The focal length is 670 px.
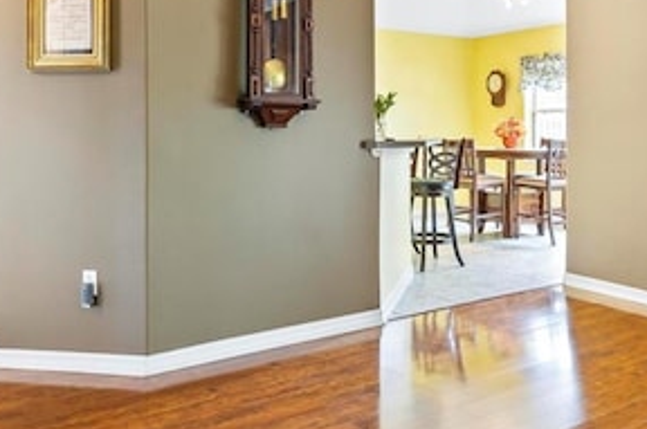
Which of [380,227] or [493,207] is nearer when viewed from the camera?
[380,227]

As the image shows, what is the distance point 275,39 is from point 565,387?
1973mm

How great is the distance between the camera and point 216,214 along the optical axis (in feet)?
10.4

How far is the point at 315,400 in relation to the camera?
275 cm

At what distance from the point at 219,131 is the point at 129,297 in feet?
2.69

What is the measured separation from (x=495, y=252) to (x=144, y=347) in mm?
3413

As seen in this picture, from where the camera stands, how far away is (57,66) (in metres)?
2.95

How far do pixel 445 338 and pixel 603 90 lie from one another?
6.46 ft

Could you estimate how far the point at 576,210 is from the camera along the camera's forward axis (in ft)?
14.3

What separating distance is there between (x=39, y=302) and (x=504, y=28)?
7.68 m

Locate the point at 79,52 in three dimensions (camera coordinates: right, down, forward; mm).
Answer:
(-1048, -712, 2922)

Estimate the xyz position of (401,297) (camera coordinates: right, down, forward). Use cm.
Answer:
(50, 50, 425)

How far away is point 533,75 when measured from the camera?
28.5ft

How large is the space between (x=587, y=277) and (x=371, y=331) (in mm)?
1667

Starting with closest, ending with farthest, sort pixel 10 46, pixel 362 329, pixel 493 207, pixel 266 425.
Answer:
pixel 266 425, pixel 10 46, pixel 362 329, pixel 493 207

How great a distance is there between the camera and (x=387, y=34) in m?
9.26

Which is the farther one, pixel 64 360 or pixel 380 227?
pixel 380 227

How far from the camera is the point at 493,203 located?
24.2 ft

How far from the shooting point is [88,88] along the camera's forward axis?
2979 millimetres

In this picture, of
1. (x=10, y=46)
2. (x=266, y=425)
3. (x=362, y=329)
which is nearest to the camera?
(x=266, y=425)

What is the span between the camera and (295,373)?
304 cm

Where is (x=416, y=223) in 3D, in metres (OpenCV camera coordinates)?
(1.06, 0.08, 7.44)
